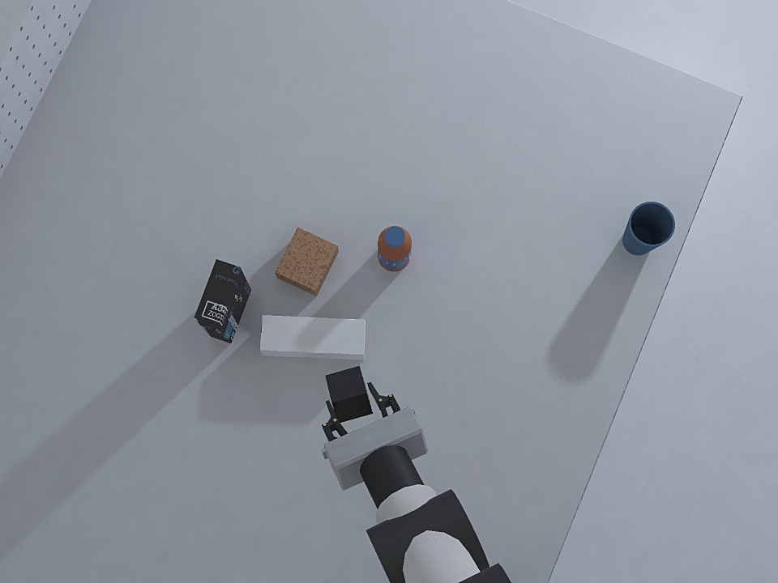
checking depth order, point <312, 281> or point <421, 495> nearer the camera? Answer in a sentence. Measured from the camera, the closer of point <312, 281> and point <421, 495> is point <421, 495>.
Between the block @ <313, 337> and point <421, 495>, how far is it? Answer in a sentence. A straight line from point <421, 495> to the block @ <313, 337> would be 0.41 meters long.
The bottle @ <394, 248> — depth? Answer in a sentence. The camera depth at the bottle @ <394, 248> is 1.90 meters.
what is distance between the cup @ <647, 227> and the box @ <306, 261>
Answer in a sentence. Measured point to point, the cup @ <647, 227> and the box @ <306, 261> are 0.54 meters apart.
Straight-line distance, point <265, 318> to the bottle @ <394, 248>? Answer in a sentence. Point <265, 318> and the bottle @ <394, 248> are 0.22 meters apart.
